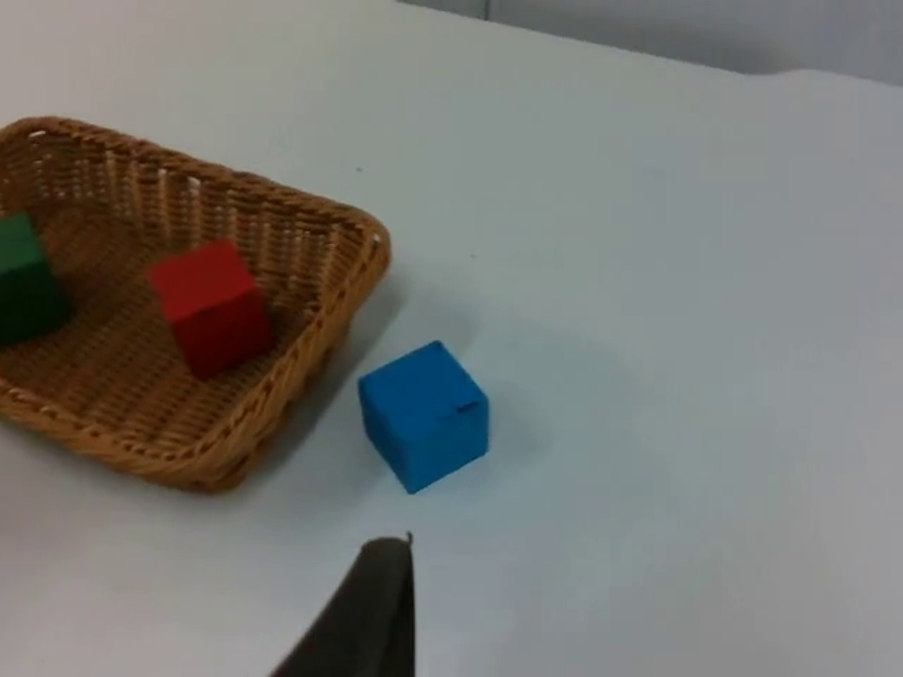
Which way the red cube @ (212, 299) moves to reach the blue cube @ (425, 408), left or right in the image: right.
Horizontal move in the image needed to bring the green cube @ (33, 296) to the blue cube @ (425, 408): right.
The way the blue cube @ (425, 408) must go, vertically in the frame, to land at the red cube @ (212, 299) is up.
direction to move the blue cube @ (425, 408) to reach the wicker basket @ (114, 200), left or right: left
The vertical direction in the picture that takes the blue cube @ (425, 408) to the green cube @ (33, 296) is up.
